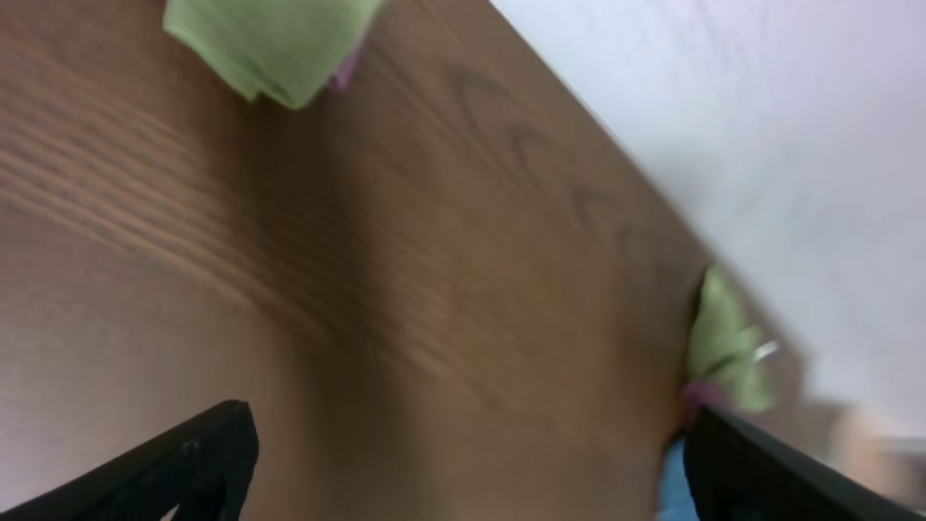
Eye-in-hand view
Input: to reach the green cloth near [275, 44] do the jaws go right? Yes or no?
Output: No
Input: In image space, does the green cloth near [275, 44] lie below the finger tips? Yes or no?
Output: No
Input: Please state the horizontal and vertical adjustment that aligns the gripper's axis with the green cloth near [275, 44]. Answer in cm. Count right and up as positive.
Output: [-11.6, 6.6]
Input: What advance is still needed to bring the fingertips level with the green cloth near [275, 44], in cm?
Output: 24.2
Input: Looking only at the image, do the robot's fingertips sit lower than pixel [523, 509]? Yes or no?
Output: No
